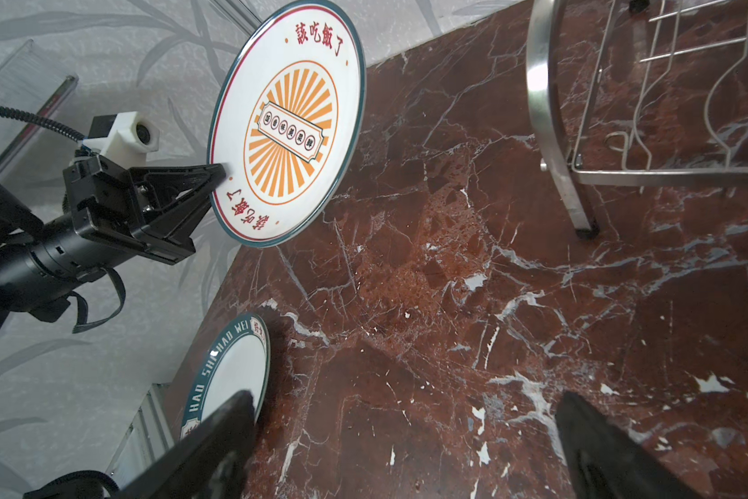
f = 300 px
Which of the dish rack located at [541, 76] and the orange sunburst located at [307, 99] is closer to the fingertips?
=> dish rack
